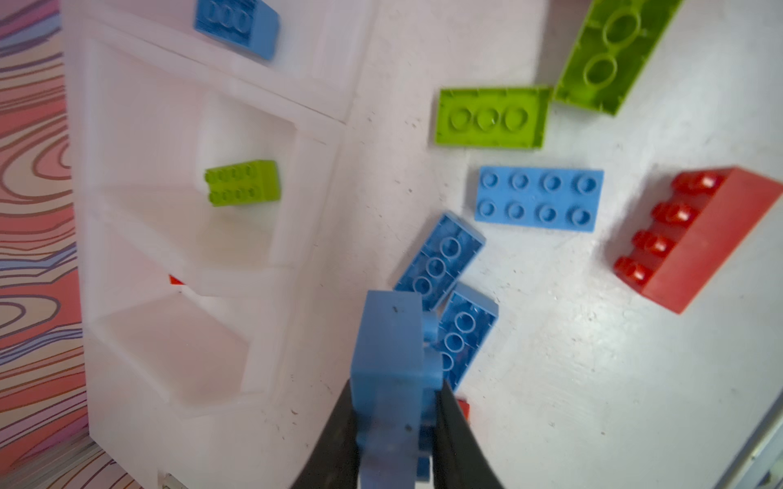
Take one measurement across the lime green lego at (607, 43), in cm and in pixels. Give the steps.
Actual size ≈ 3.2 cm
Edge pixels: (581, 28), (644, 64)
Size in the image = √((644 − 581)² + (64 − 28)²) = 73 px
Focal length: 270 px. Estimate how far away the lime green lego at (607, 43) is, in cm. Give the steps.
Depth = focal length × actual size / size in the image = 270 × 3.2 / 73 = 11.8 cm
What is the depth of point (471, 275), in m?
0.196
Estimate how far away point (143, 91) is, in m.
0.217
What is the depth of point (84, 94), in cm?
19.9
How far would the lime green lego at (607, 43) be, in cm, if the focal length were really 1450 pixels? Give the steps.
Depth = focal length × actual size / size in the image = 1450 × 3.2 / 73 = 63.6 cm
